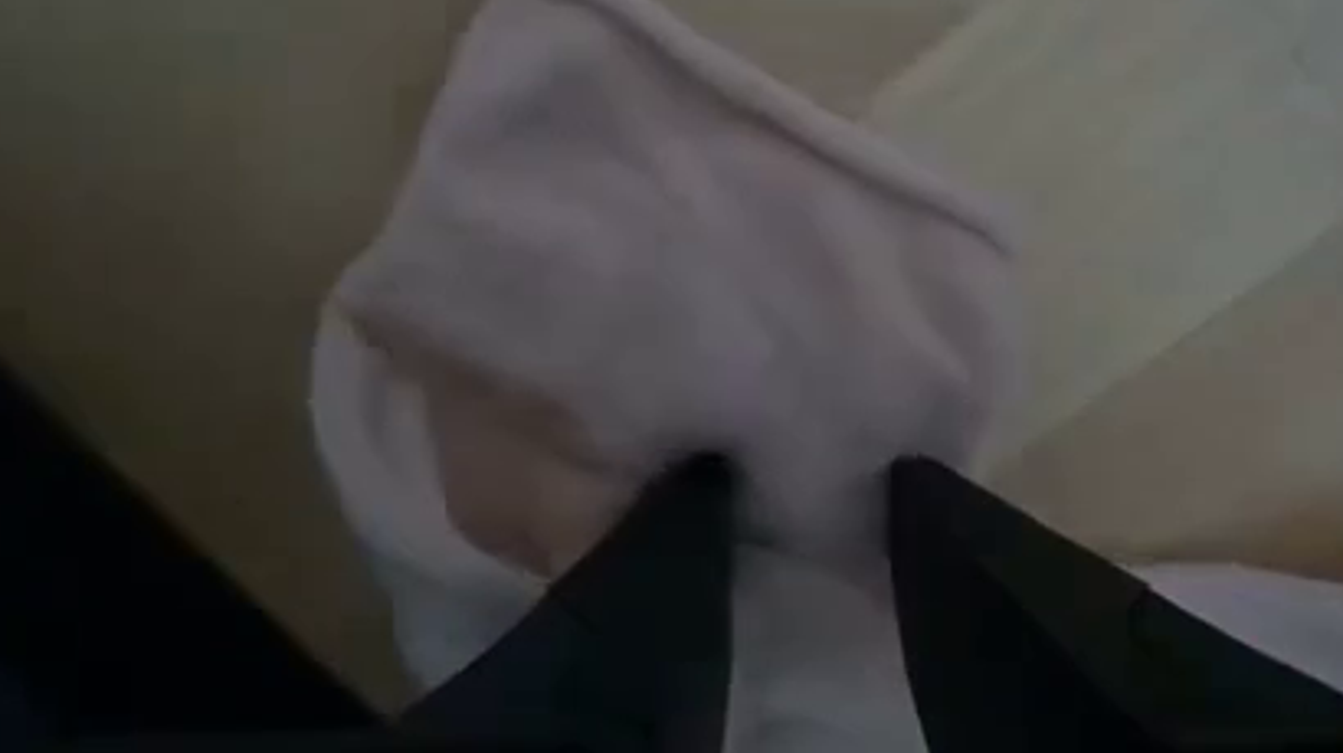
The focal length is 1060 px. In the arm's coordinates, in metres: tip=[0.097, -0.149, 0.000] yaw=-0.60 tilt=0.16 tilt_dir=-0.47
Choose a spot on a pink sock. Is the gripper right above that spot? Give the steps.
Pink sock: at (800, 505)
Going straight down, the gripper lands at: (813, 505)
Offset right in the picture ≈ -0.001 m
Offset up in the picture ≈ 0.000 m
Picture right, in the arm's axes = (cos(yaw), sin(yaw)) = (cos(-0.60), sin(-0.60)) = (0.825, -0.565)
Picture up, in the arm's axes = (-sin(yaw), cos(yaw)) = (0.565, 0.825)
Move = offset right × picture right + offset up × picture up = -0.001 × (0.825, -0.565) + 0.000 × (0.565, 0.825) = (-0.001, 0.001) m
Goal = tip + move = (0.097, -0.149) + (-0.001, 0.001) = (0.096, -0.148) m
Length of the move = √((-0.001)² + 0.001²) = 0.001 m
Lined up (within 0.02 m)? 0.001 < 0.02, so yes
